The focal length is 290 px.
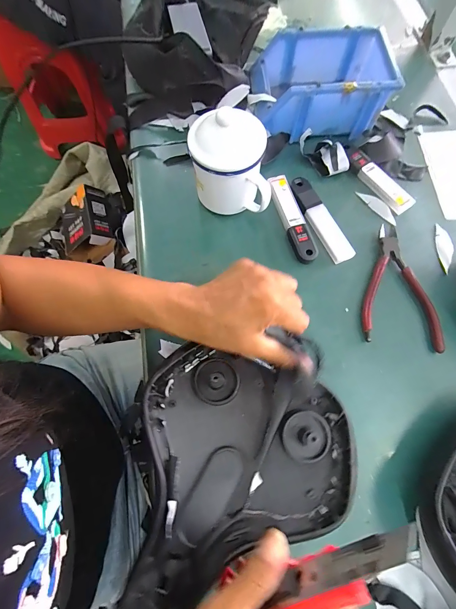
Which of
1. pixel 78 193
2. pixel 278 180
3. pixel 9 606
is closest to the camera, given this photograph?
pixel 9 606

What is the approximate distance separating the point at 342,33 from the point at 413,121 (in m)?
0.161

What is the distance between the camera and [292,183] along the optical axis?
1.284 ft

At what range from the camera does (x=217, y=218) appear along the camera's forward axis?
1.287 ft

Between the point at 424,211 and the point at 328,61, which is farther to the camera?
the point at 328,61

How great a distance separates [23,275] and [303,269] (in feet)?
0.970

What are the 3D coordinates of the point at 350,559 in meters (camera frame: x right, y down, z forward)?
(0.074, 0.153, 0.177)

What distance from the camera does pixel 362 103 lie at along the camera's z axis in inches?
15.22

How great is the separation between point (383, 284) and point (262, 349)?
192mm

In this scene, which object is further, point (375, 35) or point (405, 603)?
point (375, 35)

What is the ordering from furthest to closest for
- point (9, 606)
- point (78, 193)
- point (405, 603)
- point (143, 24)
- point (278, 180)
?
point (78, 193)
point (143, 24)
point (278, 180)
point (405, 603)
point (9, 606)

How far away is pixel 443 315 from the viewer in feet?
1.125

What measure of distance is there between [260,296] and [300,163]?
0.959 ft

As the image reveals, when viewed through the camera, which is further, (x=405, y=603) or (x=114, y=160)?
(x=114, y=160)

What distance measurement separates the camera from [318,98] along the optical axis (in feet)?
1.225

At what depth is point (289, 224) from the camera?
1.214ft

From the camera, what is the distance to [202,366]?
0.878 feet

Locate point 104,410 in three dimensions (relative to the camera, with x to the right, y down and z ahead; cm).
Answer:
(-17.5, 14.9, 41.4)

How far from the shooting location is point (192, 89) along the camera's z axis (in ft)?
1.329

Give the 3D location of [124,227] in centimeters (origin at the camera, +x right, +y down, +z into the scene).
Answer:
(-26.6, -19.7, 75.3)

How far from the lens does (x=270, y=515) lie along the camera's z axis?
23.0 centimetres

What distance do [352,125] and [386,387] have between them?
1.179ft

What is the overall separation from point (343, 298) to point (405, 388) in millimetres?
117
